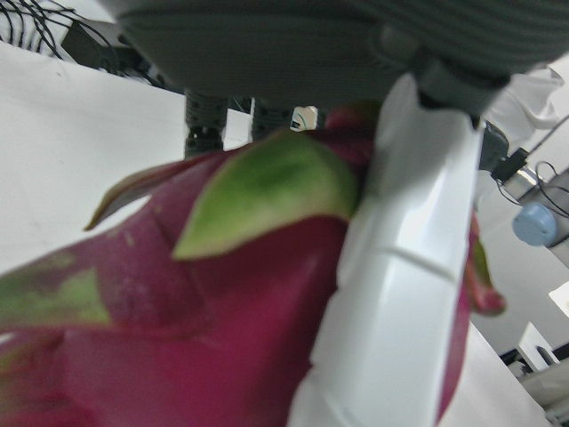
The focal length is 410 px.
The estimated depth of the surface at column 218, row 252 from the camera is 0.077 meters.
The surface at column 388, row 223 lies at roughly 0.070 meters from the camera.
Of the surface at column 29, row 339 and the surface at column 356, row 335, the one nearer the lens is the surface at column 356, row 335.
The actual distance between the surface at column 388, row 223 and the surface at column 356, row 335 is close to 0.020 meters.
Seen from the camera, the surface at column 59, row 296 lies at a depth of 0.079 meters.
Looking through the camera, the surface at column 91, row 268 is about 0.081 meters away.
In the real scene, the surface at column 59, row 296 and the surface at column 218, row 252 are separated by 0.032 meters, point to point.
